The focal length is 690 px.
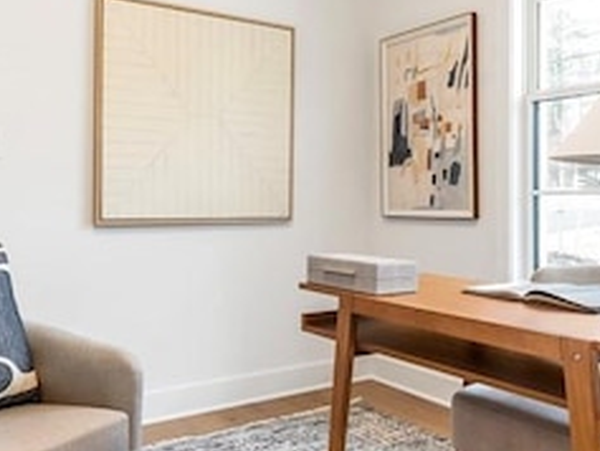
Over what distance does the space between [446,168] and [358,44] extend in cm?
91

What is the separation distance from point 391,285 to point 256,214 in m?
1.68

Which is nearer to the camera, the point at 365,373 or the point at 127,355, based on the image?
the point at 127,355

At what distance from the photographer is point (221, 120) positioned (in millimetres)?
3235

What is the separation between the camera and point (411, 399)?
3.36 meters

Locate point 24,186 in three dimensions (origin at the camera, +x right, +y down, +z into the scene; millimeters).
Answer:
(-1091, -157, 2795)

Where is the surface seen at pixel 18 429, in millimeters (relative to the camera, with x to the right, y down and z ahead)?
(-696, 508, 1752)

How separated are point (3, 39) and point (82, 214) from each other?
2.44ft

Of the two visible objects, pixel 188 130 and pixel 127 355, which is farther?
pixel 188 130

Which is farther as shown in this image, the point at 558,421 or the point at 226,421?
the point at 226,421

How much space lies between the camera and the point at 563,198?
2840 mm

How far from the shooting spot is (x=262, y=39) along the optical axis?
3344 mm

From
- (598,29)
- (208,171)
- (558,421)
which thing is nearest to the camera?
(558,421)

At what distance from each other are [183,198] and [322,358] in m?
1.14

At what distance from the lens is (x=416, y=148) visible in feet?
11.3

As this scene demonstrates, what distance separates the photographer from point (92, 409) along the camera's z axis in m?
1.91

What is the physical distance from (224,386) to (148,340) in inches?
17.6

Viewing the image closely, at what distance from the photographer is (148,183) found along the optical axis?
10.0ft

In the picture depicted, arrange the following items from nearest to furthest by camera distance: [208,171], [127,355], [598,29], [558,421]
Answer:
1. [558,421]
2. [127,355]
3. [598,29]
4. [208,171]

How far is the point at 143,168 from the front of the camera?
3039mm

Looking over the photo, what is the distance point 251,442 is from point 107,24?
6.00 feet

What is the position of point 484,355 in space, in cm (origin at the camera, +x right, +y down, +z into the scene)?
(43, 30, 157)

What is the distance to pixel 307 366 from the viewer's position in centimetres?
354
